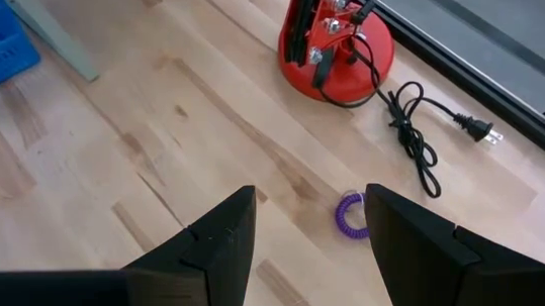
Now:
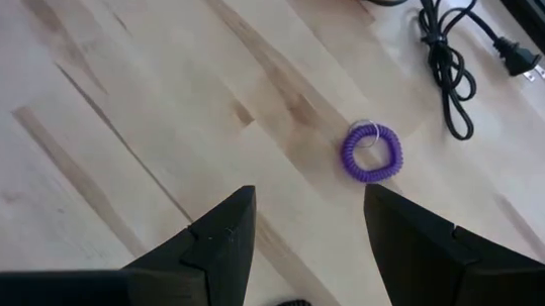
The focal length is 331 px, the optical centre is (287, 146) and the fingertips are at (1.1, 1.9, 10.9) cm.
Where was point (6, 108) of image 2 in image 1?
[108, 205]
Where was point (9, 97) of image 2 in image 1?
[110, 198]
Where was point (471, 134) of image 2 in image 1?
[440, 192]
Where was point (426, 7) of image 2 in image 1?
[389, 102]
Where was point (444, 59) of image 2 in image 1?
[410, 137]
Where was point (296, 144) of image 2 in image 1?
[301, 214]
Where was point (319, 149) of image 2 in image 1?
[318, 216]
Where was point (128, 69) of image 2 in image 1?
[182, 172]
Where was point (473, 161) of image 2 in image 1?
[452, 213]
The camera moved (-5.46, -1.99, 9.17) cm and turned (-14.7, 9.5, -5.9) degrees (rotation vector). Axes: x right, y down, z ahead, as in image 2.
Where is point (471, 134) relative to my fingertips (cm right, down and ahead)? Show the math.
In image 1: (440, 192)
Lens distortion: small
Corrected for the turn = (440, 192) rotated by (14.7, -9.5, 5.9) degrees = (376, 118)
Disparity in x = 376 − 471 = -95 px
Pixels from centre = 376 − 287 = 89 px
Depth = (focal length × move right − pixels from centre × move ahead) / disparity = (331 × (-5.46) − 89 × 9.17) / (-95) = (-1807.26 − 816.13) / (-95) = -2623.39 / (-95) = 27.6 cm
Right of the camera ≈ 15.5 cm
Down from the camera ≈ -1.0 cm
From the fingertips = (right, down, depth) − fingertips = (15.5, -1.0, 27.6) − (1.1, 1.9, 10.9) = (14.4, -2.9, 16.7) cm
Between the fingers? no
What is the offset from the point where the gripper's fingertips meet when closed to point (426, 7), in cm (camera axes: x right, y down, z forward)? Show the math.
In image 1: (389, 102)
Lens distortion: small
Corrected for the turn = (389, 102) rotated by (14.7, -9.5, 5.9) degrees = (344, 23)
Disparity in x = 344 − 426 = -82 px
Pixels from centre = 344 − 287 = 57 px
Depth = (focal length × move right − pixels from centre × move ahead) / disparity = (331 × (-5.46) − 57 × 9.17) / (-82) = (-1807.26 − 522.69) / (-82) = -2329.95 / (-82) = 28.4 cm
Right of the camera ≈ 12.1 cm
Down from the camera ≈ -12.1 cm
From the fingertips = (right, down, depth) − fingertips = (12.1, -12.1, 28.4) − (1.1, 1.9, 10.9) = (11.0, -14.0, 17.5) cm
Between the fingers? no
